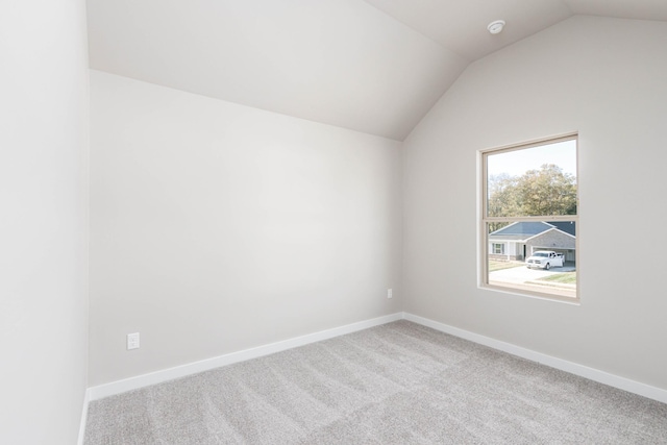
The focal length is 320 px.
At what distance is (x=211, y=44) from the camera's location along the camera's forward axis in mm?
2422

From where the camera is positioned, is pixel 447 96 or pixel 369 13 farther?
pixel 447 96

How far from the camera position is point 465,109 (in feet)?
11.6

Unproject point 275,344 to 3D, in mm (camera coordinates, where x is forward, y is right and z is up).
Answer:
(3152, -577, -1215)

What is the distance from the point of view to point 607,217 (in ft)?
8.34

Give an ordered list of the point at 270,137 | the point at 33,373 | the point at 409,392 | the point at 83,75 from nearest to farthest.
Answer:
1. the point at 33,373
2. the point at 83,75
3. the point at 409,392
4. the point at 270,137

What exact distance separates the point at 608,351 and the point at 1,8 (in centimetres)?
367

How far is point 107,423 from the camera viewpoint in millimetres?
2021

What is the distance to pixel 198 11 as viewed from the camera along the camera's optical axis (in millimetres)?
2203

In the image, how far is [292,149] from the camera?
3.31 m

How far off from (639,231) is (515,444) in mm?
1828

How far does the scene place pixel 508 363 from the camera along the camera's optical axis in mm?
2900

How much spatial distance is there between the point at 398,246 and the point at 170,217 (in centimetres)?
279

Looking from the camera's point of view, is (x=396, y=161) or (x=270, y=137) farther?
(x=396, y=161)

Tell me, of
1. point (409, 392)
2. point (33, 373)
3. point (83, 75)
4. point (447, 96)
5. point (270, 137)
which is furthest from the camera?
point (447, 96)

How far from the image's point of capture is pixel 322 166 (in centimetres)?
354

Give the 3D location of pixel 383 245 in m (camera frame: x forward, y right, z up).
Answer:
(4.10, 0.64, -0.30)

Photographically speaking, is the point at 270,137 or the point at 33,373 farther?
the point at 270,137

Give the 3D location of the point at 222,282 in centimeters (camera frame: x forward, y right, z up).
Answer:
(285, -100, -54)

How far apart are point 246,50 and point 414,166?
245 cm

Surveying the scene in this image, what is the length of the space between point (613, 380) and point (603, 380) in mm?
62

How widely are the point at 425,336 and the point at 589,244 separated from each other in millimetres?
1825

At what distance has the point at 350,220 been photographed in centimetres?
379
